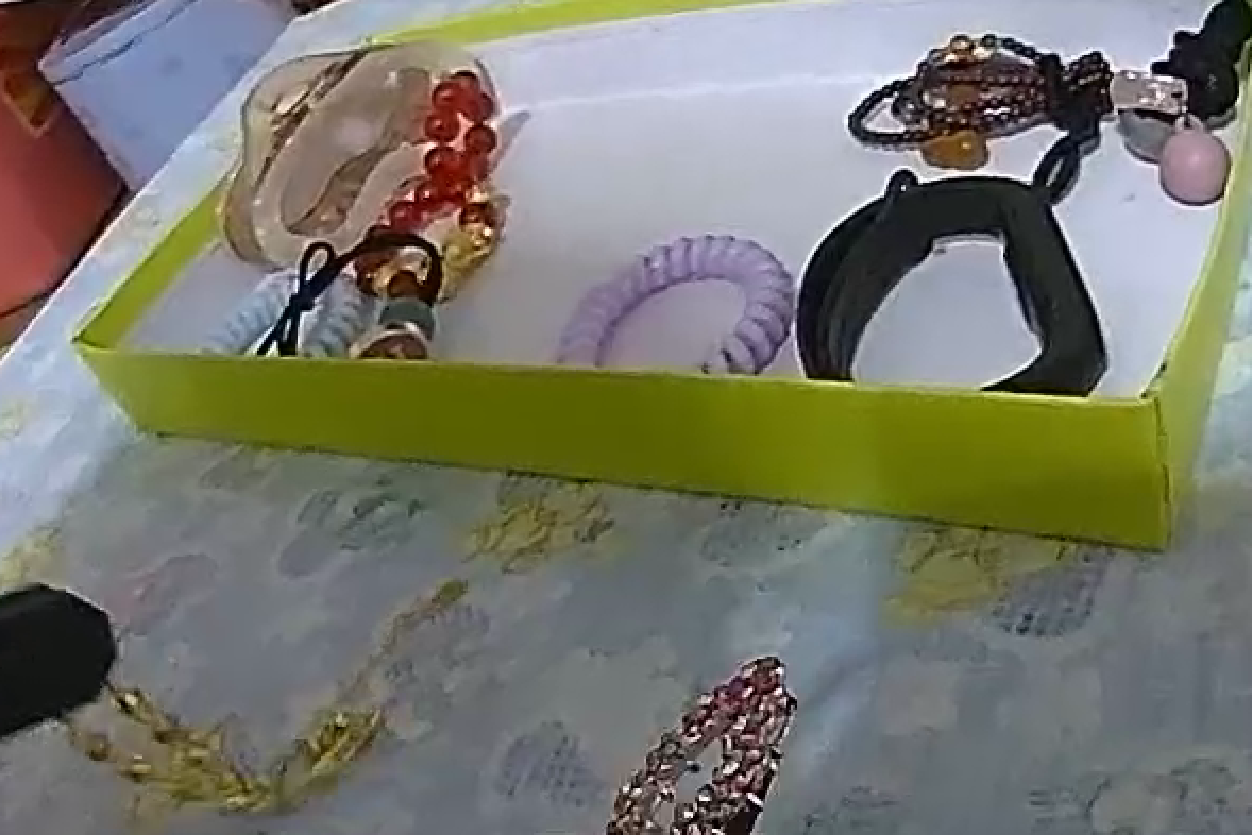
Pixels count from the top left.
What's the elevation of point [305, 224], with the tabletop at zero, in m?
0.017
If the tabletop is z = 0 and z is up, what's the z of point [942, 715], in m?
0.000
